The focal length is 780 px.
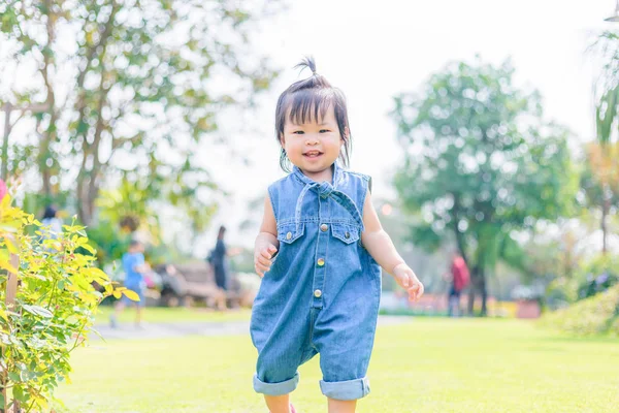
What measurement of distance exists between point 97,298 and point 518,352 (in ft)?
17.9

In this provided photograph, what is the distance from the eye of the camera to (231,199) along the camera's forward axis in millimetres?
21312

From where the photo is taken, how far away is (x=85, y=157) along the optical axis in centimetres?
1959

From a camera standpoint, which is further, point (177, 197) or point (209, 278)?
point (209, 278)

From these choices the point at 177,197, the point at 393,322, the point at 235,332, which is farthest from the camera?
the point at 177,197

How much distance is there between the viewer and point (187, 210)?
69.6 ft

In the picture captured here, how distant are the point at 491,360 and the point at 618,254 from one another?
1117 cm

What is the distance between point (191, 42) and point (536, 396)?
53.5ft

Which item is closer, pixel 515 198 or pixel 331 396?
pixel 331 396

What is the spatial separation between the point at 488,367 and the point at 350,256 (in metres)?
3.31

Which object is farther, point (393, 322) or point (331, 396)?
point (393, 322)

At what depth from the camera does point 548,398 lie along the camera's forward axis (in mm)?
4352

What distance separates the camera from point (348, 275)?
3.30 meters

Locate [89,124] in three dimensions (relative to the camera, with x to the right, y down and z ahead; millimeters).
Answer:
(-5392, -2008, 19156)

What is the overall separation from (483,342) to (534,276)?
136 feet

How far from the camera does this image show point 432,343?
369 inches

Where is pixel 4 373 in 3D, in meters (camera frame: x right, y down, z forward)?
(-1.19, 0.65, 3.07)

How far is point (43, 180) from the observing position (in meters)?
19.2

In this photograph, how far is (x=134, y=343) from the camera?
385 inches

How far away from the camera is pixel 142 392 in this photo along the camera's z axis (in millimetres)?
4820

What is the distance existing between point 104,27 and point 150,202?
5.73 metres

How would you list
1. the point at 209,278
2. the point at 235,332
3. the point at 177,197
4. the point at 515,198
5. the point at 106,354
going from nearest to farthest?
the point at 106,354, the point at 235,332, the point at 177,197, the point at 209,278, the point at 515,198

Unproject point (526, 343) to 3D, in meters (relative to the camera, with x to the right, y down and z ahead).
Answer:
(2.64, 1.66, 9.50)
